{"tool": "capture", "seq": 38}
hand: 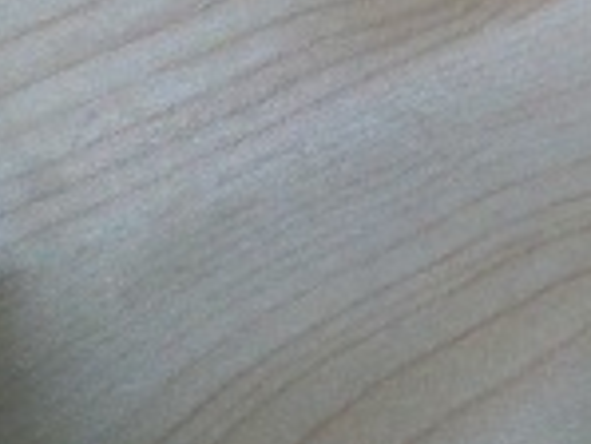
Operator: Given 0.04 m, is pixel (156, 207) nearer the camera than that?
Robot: no
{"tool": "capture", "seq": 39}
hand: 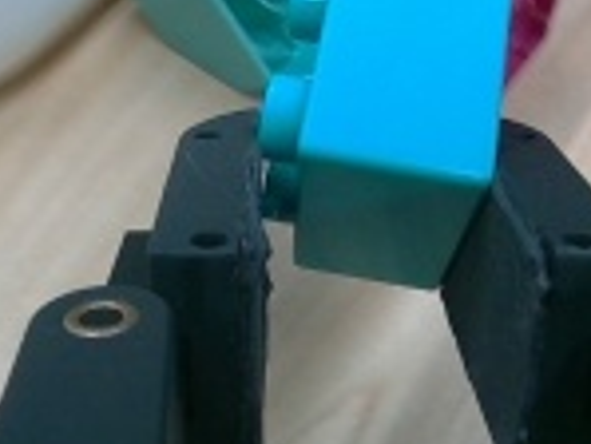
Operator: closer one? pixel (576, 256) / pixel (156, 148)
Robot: pixel (576, 256)
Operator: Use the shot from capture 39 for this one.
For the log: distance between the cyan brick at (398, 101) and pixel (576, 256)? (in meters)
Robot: ~0.023 m
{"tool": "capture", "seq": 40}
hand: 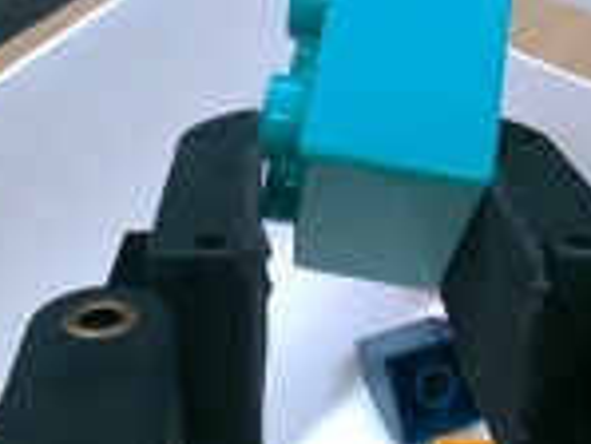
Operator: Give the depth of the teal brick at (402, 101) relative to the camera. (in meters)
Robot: ~0.097 m
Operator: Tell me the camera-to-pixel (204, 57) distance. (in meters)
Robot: ~0.247 m
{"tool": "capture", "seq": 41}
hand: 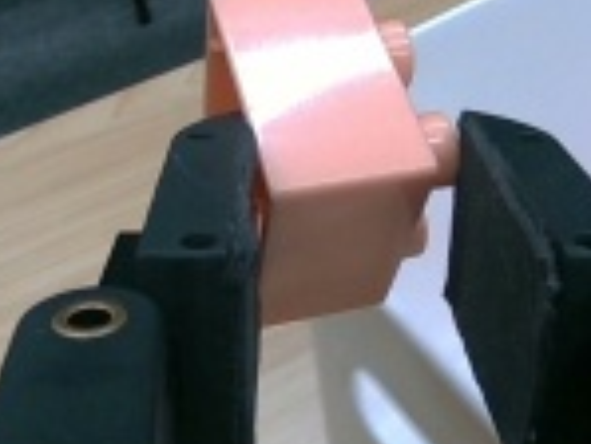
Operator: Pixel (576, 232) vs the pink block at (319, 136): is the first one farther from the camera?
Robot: no
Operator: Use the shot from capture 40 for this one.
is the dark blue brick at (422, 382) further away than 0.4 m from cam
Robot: no
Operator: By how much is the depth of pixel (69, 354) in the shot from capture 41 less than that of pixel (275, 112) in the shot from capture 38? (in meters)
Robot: 0.037 m
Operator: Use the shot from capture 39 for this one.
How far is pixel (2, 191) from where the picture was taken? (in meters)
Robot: ~0.166 m
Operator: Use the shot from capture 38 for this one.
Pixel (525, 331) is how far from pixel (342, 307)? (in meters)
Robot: ~0.021 m
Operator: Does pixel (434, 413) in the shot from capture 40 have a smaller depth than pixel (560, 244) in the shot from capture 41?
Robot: no
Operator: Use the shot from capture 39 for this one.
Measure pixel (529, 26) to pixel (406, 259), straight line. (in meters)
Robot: ~0.079 m
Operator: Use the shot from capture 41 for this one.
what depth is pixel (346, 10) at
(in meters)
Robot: ~0.135 m
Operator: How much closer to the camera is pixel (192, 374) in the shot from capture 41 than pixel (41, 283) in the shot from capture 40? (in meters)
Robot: 0.152 m
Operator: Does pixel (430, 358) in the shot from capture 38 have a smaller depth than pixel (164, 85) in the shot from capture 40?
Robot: yes
